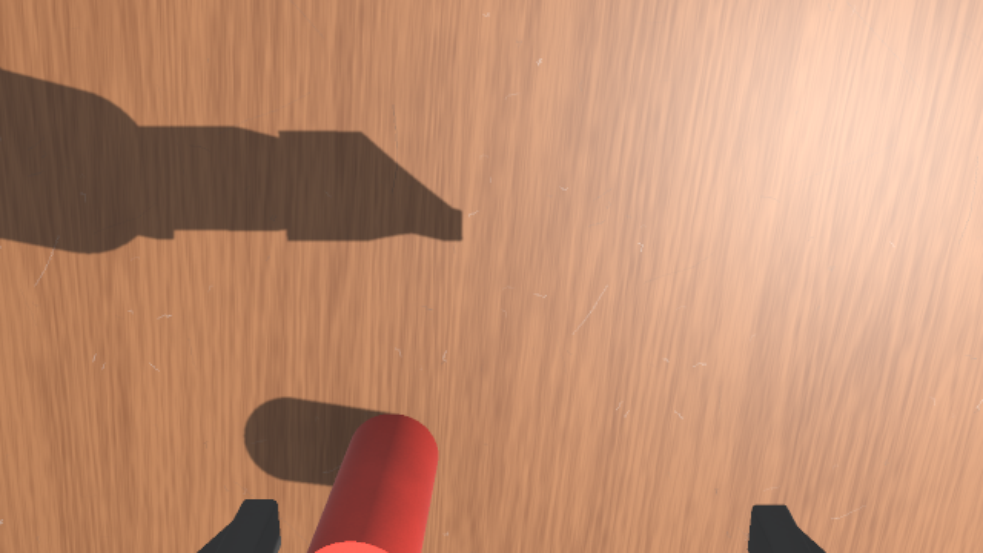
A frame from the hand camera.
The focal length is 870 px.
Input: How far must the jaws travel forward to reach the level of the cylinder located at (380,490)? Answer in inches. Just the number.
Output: 4.0
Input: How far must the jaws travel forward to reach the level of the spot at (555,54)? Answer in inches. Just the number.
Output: 6.1
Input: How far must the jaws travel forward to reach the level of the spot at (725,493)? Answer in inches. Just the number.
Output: 6.0
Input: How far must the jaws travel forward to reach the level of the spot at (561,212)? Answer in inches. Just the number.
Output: 6.0
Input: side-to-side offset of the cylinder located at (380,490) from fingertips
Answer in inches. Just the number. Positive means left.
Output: +1.6
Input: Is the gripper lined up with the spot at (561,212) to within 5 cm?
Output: yes
